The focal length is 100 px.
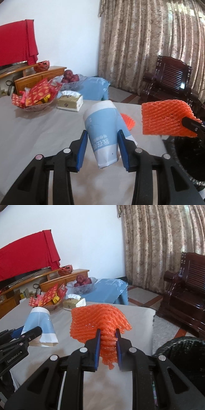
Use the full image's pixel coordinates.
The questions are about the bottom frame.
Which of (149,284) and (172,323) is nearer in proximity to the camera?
(172,323)

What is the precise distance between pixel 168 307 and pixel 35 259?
1908 mm

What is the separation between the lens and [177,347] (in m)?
0.238

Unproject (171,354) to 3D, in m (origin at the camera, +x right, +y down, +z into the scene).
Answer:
(0.237, 0.162, 0.242)

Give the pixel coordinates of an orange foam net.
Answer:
(98, 321)

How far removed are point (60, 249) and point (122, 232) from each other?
1.648 metres

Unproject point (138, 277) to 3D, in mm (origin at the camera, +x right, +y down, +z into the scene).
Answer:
(848, -700, 2090)

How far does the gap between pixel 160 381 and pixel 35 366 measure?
37.8cm

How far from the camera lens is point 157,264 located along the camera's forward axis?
5.128 ft

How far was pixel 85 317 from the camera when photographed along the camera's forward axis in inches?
6.06

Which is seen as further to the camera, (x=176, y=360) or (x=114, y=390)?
(x=176, y=360)

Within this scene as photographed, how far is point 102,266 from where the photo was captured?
207.3cm

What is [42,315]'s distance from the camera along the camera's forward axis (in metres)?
0.170

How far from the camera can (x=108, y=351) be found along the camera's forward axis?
4.12 inches

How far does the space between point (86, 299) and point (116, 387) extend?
0.571 metres

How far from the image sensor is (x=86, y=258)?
5.895 ft

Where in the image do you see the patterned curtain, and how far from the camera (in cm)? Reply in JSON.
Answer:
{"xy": [170, 236], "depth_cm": 105.4}

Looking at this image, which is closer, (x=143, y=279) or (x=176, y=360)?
(x=176, y=360)

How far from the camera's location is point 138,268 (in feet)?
6.545

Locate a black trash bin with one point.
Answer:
[191,364]

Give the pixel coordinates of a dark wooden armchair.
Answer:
(193, 293)
